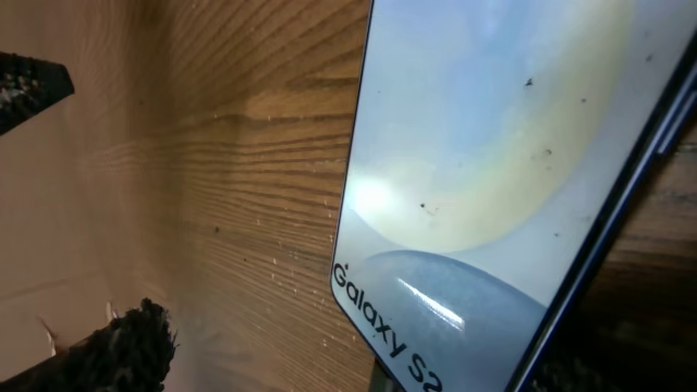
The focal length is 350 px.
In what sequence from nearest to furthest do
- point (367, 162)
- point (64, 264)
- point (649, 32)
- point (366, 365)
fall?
point (649, 32), point (367, 162), point (366, 365), point (64, 264)

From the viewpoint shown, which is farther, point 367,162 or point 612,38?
point 367,162

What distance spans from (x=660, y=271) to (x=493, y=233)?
0.033 metres

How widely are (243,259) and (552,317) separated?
0.168 m

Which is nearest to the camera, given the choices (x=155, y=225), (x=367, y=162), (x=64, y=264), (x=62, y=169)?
(x=367, y=162)

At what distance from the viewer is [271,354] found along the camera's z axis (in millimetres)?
212

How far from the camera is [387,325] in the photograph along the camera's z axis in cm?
12.3

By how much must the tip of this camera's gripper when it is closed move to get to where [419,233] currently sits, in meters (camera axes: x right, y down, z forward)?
(0.023, -0.023, 0.012)

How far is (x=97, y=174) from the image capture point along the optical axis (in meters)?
0.467

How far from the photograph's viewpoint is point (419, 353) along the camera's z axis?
11.4cm

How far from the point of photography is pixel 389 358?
0.126 m

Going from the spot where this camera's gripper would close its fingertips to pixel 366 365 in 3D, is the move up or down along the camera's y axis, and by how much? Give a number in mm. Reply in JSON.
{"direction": "down", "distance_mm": 38}

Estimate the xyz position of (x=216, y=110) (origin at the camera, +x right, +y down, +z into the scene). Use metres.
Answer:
(-0.071, -0.046, 0.193)

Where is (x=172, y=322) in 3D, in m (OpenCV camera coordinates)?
(-0.176, 0.132, 0.359)

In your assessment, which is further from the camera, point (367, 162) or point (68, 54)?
point (68, 54)

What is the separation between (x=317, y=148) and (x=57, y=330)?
2.709ft

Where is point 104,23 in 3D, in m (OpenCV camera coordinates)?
(-0.208, -0.148, 0.302)

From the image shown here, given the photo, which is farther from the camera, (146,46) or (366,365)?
(146,46)

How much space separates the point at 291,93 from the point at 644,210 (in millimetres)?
120

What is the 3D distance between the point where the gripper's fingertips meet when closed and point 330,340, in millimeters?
78

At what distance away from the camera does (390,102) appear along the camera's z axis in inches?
4.15

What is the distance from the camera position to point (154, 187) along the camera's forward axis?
0.300 metres

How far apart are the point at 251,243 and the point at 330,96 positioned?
105 millimetres

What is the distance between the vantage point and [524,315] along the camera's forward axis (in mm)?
88

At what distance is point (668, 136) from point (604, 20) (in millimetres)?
25

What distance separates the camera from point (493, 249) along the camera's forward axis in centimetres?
9.1

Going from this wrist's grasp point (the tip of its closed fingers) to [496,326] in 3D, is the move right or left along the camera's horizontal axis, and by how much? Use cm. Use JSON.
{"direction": "right", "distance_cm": 4.0}
